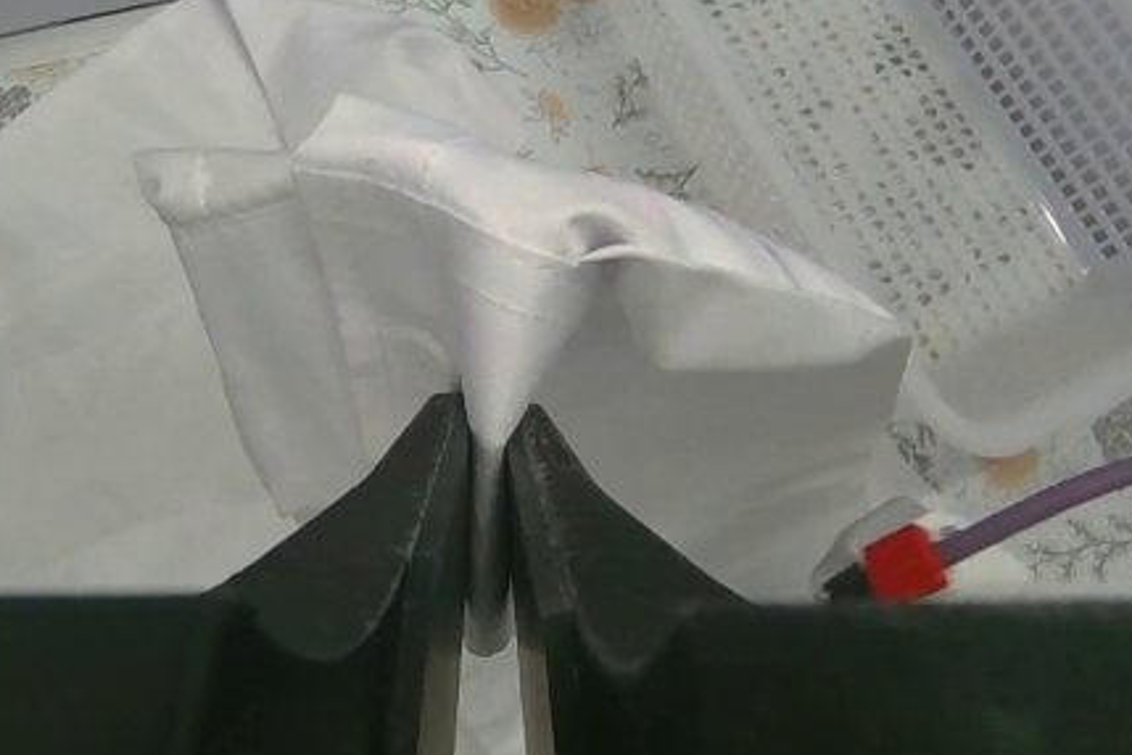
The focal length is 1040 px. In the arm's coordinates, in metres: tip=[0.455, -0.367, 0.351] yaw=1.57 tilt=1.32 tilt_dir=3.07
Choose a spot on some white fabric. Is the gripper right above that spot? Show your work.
White fabric: at (3, 399)
Where the gripper would land: (487, 422)
Offset right in the picture ≈ -0.135 m
Offset up in the picture ≈ 0.099 m
Picture right, in the arm's axes = (cos(yaw), sin(yaw)) = (cos(1.57), sin(1.57)) = (0.001, 1.000)
Picture up, in the arm's axes = (-sin(yaw), cos(yaw)) = (-1.000, 0.001)
Move = offset right · picture right + offset up · picture up = -0.135 · (0.001, 1.000) + 0.099 · (-1.000, 0.001) = (-0.099, -0.135) m
Target = tip + move = (0.455, -0.367) + (-0.099, -0.135) = (0.356, -0.502) m
Length of the move = √((-0.099)² + (-0.135)²) = 0.167 m
Lined up (within 0.02 m)? 0.167 ≥ 0.02, so no
